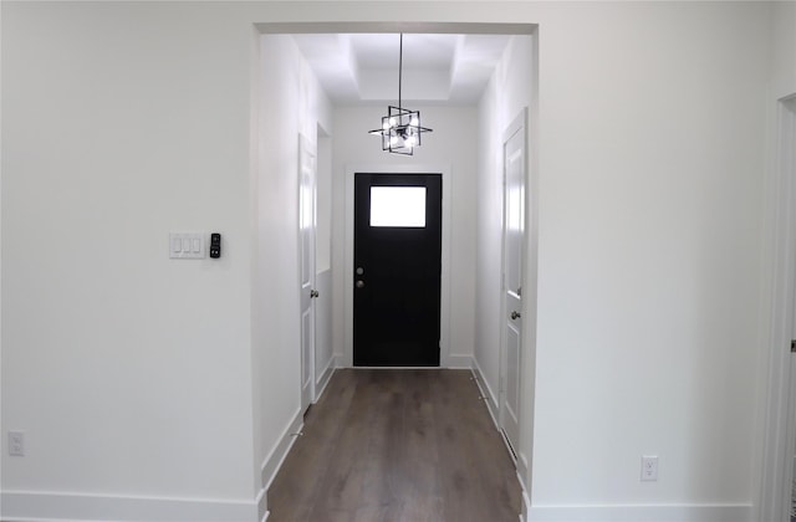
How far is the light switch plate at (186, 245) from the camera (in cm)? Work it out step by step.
Edge pixels: (169, 245), (208, 245)
Actual span ≈ 16.7 cm
Apparent span = 208 - 169 = 39 px
Focal length ≈ 540 px
Distance = focal length × actual span / apparent span = 540 × 16.7 / 39 = 231.2 cm
